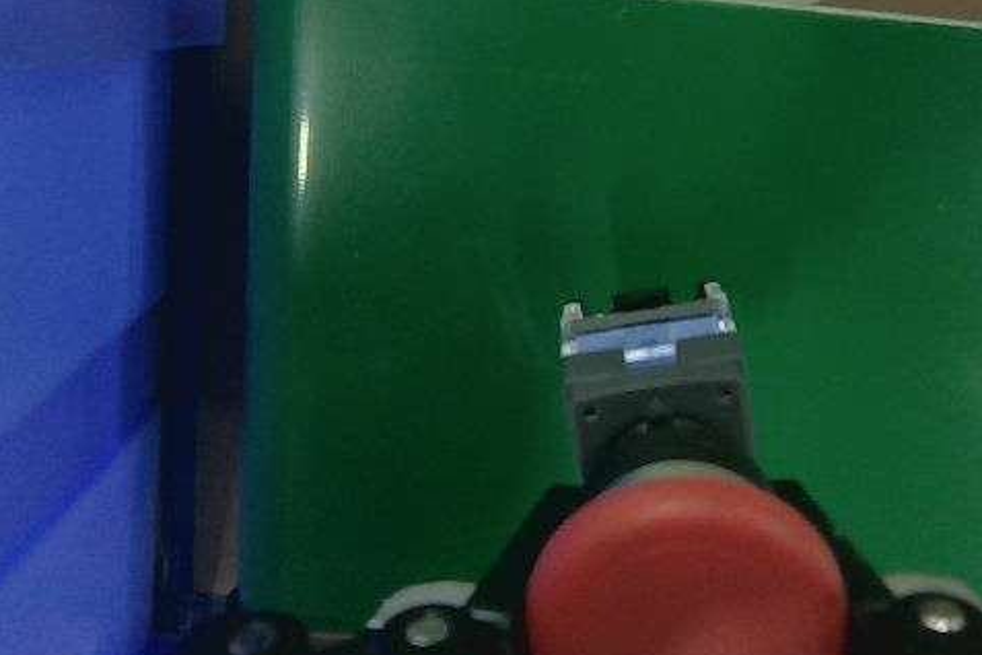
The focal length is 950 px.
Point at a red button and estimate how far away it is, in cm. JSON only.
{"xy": [686, 581], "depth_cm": 10.7}
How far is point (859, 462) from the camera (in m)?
0.22
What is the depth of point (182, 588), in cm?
28.1
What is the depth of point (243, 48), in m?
0.26
